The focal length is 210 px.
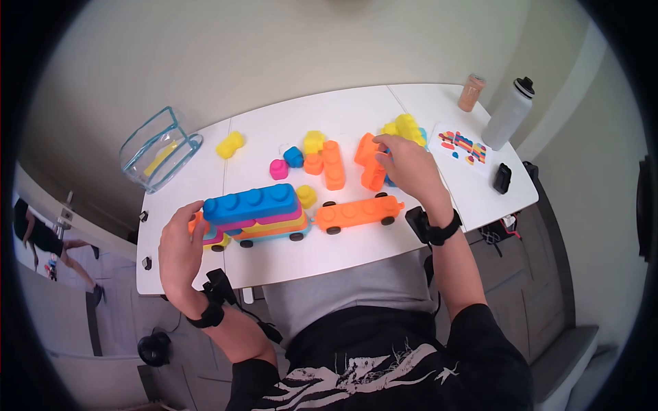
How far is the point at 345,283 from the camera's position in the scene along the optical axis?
0.495m

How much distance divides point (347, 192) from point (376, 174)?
0.088m

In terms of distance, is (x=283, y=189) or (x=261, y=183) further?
(x=261, y=183)

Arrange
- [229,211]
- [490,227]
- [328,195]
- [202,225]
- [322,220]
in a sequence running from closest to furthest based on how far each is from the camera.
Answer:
[202,225] → [229,211] → [322,220] → [328,195] → [490,227]

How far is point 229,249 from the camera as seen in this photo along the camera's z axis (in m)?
0.465

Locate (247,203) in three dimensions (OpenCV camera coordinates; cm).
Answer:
(-14.3, -0.9, 32.8)

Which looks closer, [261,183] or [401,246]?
[401,246]

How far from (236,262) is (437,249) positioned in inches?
17.10

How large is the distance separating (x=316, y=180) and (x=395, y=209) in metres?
0.209

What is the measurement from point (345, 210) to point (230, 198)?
0.234 meters

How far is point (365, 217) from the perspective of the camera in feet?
1.479

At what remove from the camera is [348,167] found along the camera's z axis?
53.4cm

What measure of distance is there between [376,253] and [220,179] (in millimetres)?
473

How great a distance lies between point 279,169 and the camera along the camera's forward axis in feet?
1.677

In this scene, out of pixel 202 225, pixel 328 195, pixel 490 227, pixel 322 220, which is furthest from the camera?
pixel 490 227

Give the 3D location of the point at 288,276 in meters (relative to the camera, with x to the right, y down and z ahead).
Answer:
(-0.102, 0.154, 0.459)

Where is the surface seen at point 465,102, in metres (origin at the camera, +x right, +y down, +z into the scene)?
(0.491, -0.398, 0.594)

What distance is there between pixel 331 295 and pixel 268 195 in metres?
0.285

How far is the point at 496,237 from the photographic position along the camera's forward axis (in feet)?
3.430

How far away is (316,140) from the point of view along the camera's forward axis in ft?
1.658

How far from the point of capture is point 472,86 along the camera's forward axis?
20.52 inches

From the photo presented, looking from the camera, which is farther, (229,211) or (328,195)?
(328,195)

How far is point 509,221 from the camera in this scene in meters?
0.965
